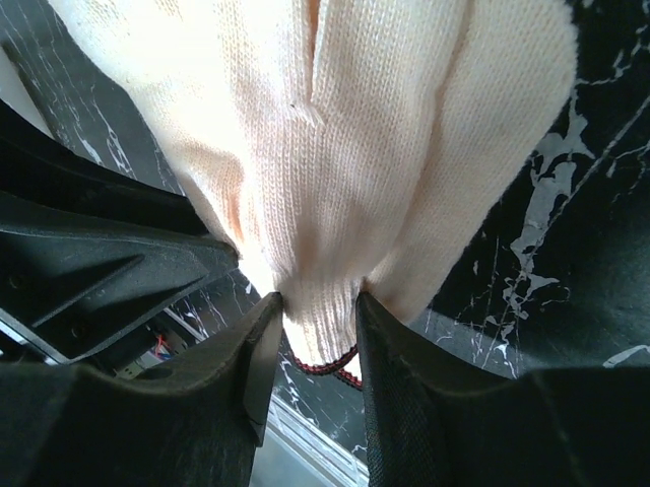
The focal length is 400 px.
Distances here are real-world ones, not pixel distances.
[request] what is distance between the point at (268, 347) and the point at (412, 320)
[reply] 5.5 cm.
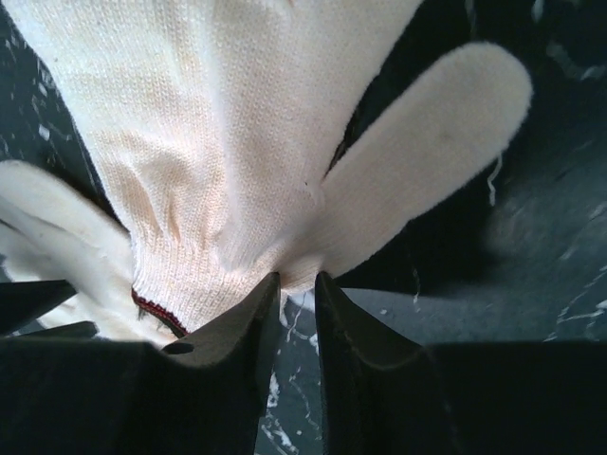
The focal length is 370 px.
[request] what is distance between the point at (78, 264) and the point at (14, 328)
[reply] 6.7 cm.
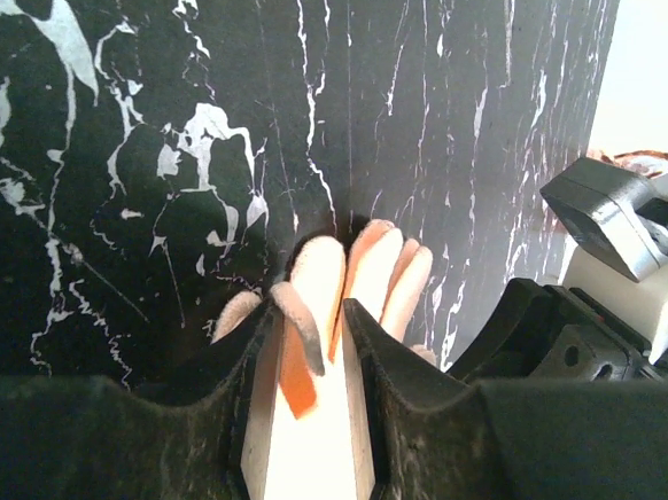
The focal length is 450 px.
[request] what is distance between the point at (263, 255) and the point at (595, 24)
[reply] 45.4 cm.
